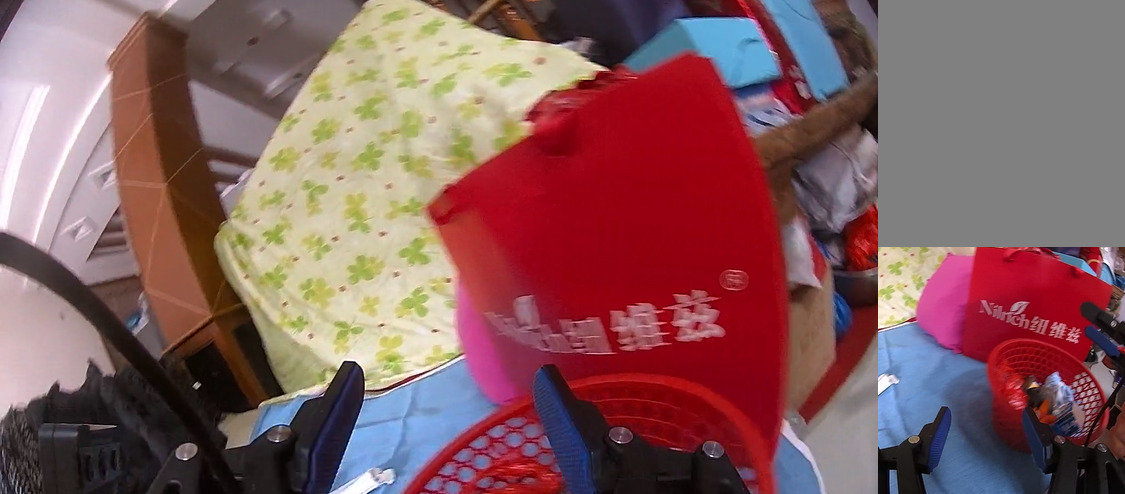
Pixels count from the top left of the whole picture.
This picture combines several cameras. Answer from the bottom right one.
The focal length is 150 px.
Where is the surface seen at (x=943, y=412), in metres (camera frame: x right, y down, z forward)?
(-0.042, 0.031, 0.104)

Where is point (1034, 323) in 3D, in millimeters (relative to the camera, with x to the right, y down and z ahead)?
(73, -103, 322)

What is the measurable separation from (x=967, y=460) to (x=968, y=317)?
1.121ft

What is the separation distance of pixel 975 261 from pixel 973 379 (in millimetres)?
305

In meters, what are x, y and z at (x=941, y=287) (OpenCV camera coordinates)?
(-0.201, -0.288, 0.444)

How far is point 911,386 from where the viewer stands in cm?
32.5

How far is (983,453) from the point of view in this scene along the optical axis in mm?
250

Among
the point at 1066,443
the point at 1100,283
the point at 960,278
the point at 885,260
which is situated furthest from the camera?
the point at 885,260

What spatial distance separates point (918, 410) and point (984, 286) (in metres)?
0.32

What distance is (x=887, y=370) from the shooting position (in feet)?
1.14

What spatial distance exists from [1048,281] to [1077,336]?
144 millimetres

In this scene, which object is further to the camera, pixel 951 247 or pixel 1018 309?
pixel 951 247

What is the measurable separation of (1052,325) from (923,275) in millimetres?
772

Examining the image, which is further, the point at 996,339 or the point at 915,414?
the point at 996,339

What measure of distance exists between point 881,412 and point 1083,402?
0.44m

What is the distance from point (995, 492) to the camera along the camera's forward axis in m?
0.20

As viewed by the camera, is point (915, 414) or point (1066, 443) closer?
point (1066, 443)

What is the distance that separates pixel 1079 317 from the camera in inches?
11.65

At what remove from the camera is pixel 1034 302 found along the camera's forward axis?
294 mm

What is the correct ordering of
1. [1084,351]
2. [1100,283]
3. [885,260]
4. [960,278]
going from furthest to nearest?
[885,260], [960,278], [1084,351], [1100,283]

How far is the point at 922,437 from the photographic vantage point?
0.07 m

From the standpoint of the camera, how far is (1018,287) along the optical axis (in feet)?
0.94

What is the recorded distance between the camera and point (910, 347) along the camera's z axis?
0.45 meters
